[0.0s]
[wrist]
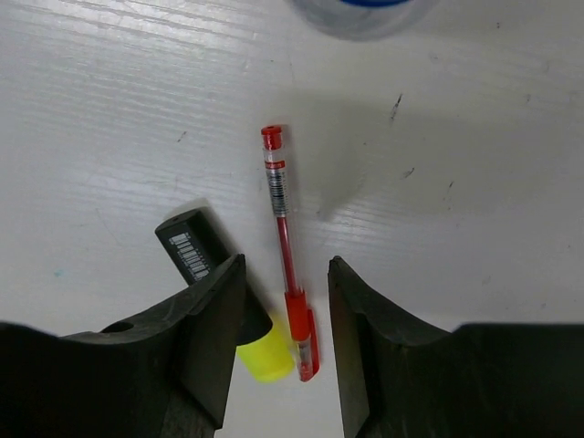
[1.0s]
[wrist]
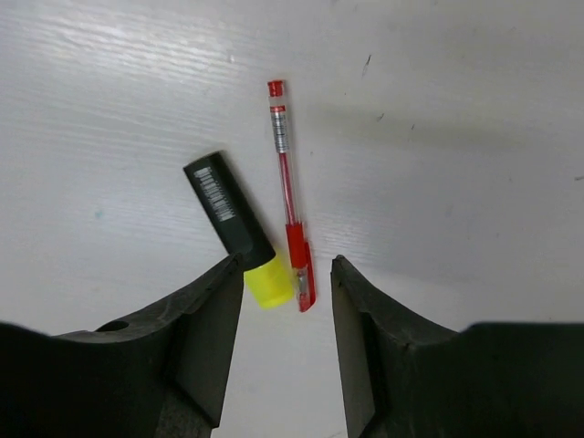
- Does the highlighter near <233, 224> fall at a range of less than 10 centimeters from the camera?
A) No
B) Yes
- A)
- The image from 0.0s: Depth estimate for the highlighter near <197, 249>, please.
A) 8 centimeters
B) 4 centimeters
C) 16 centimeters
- C)
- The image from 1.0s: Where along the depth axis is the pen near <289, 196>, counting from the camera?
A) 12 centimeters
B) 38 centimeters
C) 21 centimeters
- C)
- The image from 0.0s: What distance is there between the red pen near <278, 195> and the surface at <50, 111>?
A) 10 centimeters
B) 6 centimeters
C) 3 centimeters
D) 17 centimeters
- A)
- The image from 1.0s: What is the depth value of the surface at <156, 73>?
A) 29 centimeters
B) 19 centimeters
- B)
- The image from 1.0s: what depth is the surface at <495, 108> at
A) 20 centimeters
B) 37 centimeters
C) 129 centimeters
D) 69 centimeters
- A)
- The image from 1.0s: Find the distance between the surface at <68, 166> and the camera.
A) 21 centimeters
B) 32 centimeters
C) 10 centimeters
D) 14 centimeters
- A)
